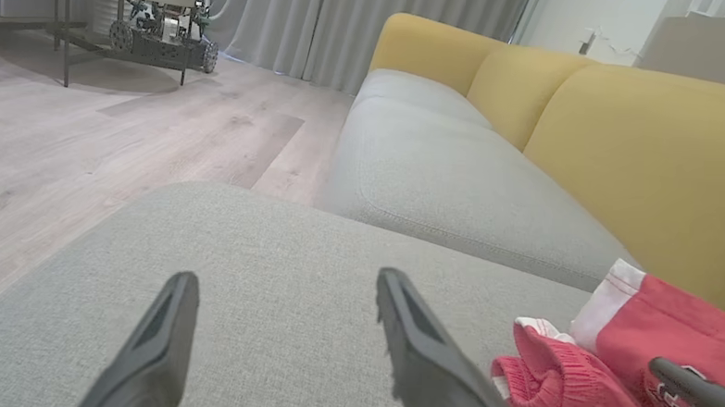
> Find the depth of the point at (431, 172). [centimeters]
90.8
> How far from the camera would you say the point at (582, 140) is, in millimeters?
1389
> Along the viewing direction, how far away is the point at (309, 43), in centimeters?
383.8
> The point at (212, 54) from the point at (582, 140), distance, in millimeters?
2465
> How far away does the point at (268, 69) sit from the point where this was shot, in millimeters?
3893
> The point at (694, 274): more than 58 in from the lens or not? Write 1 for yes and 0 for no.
0
